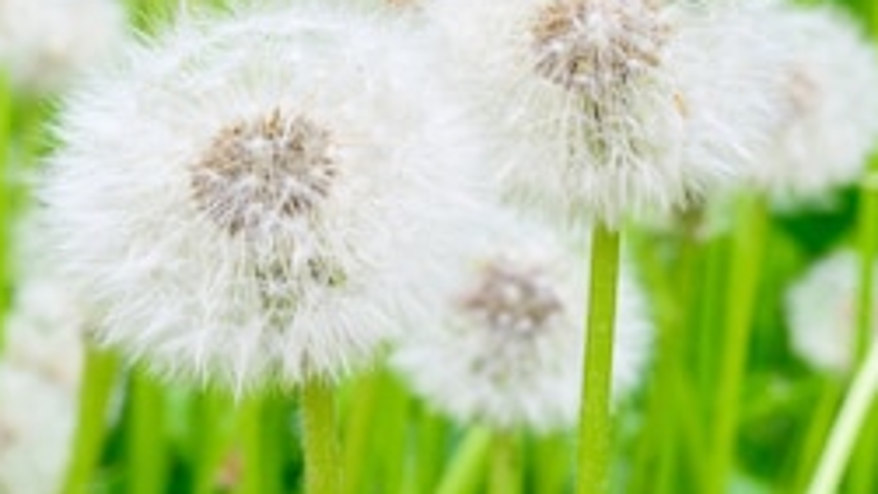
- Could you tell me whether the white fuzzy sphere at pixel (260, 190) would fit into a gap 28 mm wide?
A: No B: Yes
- A
